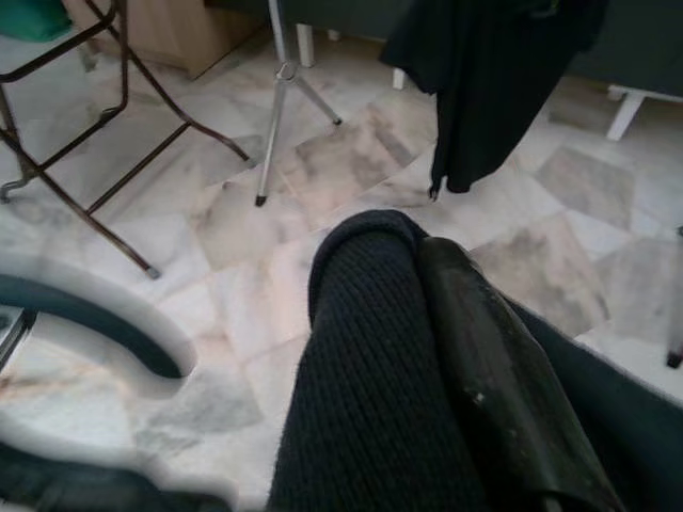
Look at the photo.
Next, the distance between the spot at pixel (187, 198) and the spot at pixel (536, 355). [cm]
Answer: 126.6 cm
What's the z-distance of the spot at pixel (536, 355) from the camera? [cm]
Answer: 6.3 cm
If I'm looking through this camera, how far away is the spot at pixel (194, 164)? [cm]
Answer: 130.9 cm
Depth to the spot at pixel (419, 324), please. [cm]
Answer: 6.6 cm
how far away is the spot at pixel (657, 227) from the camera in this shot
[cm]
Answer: 111.5 cm
